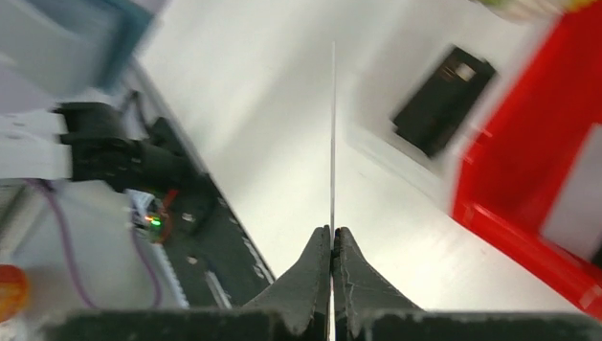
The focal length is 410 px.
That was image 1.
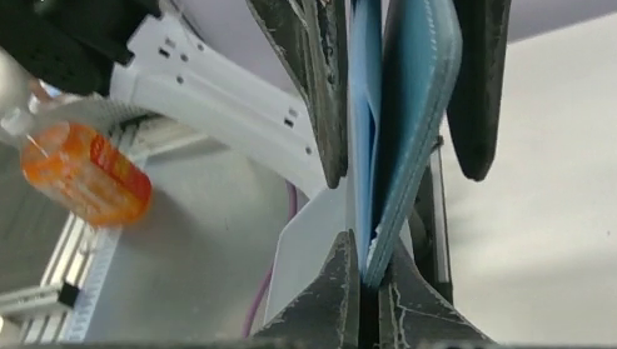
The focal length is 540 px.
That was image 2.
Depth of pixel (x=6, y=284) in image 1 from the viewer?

about 0.731 m

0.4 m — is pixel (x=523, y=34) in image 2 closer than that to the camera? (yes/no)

no

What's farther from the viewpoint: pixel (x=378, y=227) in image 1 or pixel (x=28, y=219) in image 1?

pixel (x=28, y=219) in image 1

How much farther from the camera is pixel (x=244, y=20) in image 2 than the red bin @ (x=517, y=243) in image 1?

0.479 m

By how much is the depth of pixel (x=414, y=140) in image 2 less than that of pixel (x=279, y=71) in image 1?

0.421 m

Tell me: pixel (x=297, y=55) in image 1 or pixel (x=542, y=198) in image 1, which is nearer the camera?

pixel (x=542, y=198) in image 1

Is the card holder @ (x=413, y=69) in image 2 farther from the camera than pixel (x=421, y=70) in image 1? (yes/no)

no

